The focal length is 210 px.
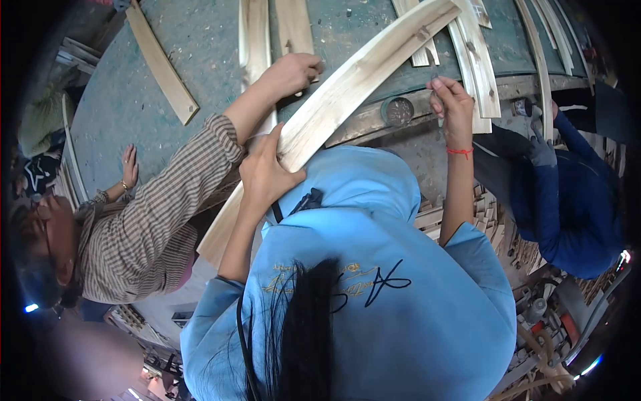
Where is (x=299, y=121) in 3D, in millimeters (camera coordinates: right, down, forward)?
(-44, -133, 326)

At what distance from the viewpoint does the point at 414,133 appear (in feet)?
3.937

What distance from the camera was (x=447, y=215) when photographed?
0.344 m

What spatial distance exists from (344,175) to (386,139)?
0.984 m

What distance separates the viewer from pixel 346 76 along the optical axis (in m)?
0.300

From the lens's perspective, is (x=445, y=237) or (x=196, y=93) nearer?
(x=445, y=237)

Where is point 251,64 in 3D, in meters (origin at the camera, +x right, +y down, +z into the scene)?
(-0.158, -0.293, 0.350)

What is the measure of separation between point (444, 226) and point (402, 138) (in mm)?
1019

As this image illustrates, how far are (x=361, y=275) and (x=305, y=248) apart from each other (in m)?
0.082

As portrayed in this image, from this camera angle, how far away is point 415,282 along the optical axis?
18.4cm

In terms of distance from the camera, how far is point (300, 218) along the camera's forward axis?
1.006 ft

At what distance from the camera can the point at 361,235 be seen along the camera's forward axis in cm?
25.0

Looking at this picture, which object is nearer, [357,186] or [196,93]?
[357,186]

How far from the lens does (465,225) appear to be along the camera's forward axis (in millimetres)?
304

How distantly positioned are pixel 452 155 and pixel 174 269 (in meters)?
0.826

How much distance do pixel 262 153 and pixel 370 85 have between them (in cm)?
21.3

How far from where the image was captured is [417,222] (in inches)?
41.77

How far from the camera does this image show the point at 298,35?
343 mm

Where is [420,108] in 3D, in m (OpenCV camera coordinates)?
(0.212, -0.207, 0.392)

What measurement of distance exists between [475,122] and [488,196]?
1.364 metres
